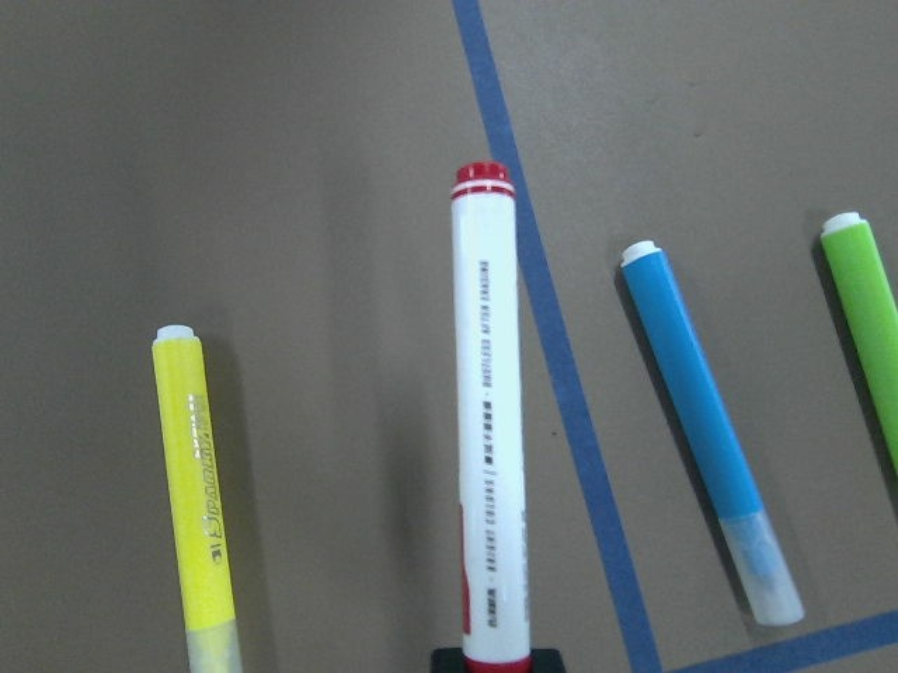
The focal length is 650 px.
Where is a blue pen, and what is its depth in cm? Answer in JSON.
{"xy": [762, 568], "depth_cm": 20.8}
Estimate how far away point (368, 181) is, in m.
0.24
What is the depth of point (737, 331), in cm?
23.4
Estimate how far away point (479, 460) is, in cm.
13.8
